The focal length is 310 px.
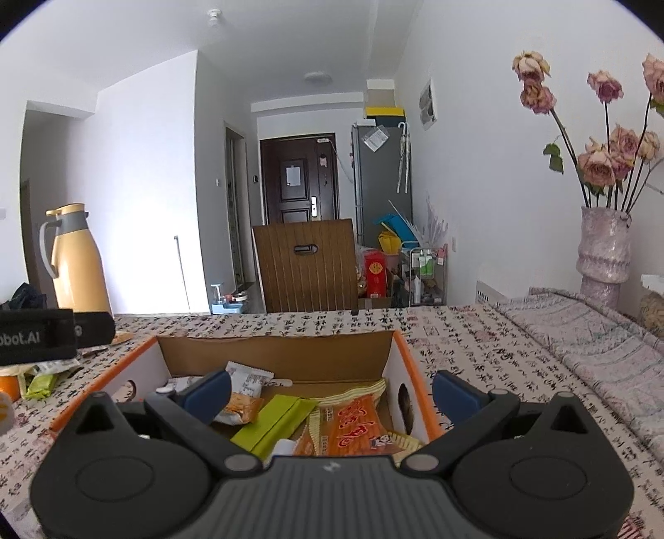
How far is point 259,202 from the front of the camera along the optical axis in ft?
14.391

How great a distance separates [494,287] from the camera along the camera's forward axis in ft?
4.152

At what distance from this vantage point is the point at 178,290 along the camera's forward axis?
8.874ft

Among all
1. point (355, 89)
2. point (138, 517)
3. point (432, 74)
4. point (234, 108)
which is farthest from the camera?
point (355, 89)

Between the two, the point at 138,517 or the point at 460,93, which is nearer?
the point at 138,517

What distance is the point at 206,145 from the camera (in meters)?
2.597

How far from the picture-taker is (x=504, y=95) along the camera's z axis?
892 millimetres

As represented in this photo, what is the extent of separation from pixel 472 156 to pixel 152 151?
2681mm

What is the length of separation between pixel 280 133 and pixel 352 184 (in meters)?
1.380

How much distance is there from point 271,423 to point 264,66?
3726 millimetres

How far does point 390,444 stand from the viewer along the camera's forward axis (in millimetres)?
209

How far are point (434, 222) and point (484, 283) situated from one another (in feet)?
3.085

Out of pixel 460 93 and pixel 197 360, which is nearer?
pixel 197 360

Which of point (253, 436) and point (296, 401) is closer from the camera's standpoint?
point (253, 436)

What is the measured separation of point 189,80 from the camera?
210.7 cm

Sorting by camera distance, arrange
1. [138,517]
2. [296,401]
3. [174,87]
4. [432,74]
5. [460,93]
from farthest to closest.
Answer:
[174,87], [432,74], [460,93], [296,401], [138,517]

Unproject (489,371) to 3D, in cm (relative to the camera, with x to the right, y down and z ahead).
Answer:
(21.1, 9.7, 37.4)

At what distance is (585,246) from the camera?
1.547 feet

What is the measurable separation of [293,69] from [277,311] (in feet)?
10.613

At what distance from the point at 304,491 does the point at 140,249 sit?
3205 millimetres

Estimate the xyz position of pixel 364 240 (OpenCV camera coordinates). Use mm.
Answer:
(309, -580, 2979)

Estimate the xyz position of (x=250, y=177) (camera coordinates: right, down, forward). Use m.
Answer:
(-1.148, -1.691, 3.946)

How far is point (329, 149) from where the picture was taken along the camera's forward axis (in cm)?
430.7
